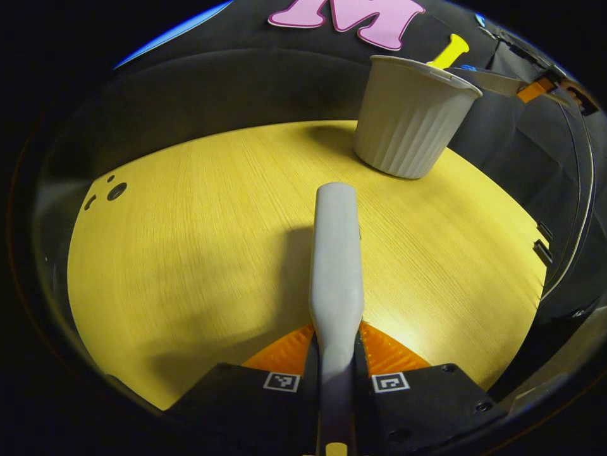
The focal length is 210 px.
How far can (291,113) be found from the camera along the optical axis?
1.375 ft

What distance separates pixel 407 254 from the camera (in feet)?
0.770

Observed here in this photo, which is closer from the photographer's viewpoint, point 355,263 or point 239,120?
point 355,263

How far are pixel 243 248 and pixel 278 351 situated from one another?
5.66 inches

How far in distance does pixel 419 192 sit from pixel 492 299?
258 millimetres

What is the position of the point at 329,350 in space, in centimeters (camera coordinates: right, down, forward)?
(1.1, 7.9, 9.5)

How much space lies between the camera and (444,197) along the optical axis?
0.332 meters

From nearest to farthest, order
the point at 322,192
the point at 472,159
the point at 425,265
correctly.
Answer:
the point at 322,192 < the point at 425,265 < the point at 472,159

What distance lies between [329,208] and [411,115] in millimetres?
244

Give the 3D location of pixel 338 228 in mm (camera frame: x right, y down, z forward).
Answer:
(25, 0, 141)

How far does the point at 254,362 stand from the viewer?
0.272 ft

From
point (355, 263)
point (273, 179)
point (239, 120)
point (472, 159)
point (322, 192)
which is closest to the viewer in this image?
point (355, 263)

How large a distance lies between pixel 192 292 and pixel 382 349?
0.600 ft

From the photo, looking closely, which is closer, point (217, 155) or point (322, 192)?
point (322, 192)

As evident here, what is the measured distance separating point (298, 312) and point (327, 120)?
1.745 ft

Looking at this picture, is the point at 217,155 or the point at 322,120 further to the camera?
the point at 322,120

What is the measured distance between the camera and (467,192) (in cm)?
36.9

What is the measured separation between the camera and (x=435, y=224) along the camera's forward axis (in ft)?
0.911

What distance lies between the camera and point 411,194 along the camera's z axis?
323mm

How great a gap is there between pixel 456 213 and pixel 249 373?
0.411 metres

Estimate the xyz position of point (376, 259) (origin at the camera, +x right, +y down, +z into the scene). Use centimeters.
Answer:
(8.6, 4.3, 22.7)

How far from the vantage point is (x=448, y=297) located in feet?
0.634

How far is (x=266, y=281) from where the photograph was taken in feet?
0.648
